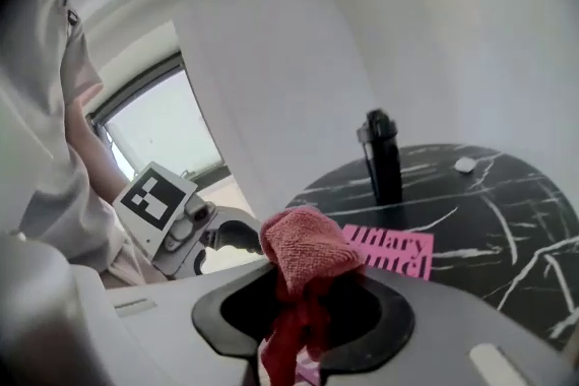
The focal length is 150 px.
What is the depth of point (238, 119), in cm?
67.5
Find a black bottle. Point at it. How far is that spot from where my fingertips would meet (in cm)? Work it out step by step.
Where the fingertips would meet: pixel (294, 256), depth ≈ 10.7 cm
Black bottle: pixel (383, 156), depth ≈ 30.1 cm
Forward = object depth − fingertip depth = 30.1 − 10.7 = 19.4 cm
Right of the fingertips ≈ 17.6 cm
Down from the fingertips ≈ -11.2 cm
Distance = √(forward² + right² + down²) = √(19.4² + 17.6² + (-11.2)²) = 28.5 cm
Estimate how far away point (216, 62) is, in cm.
57.2
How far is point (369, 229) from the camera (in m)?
0.26
